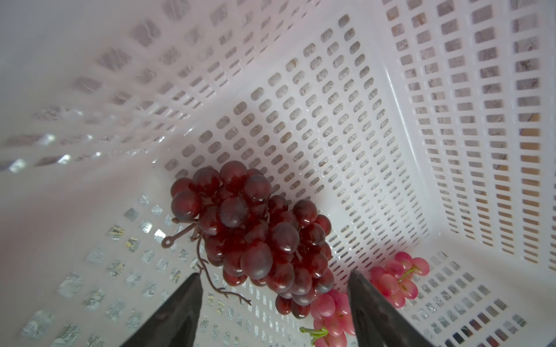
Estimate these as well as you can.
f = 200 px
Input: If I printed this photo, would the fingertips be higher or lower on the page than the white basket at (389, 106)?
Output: In the photo, the fingertips appear lower than the white basket at (389, 106).
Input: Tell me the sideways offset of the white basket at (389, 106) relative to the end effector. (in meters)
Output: 0.100m right, more or less.
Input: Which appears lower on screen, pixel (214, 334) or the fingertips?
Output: In the camera image, pixel (214, 334) appears lower than the fingertips.
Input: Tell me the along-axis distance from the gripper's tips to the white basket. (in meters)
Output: 0.115m in the pointing direction.
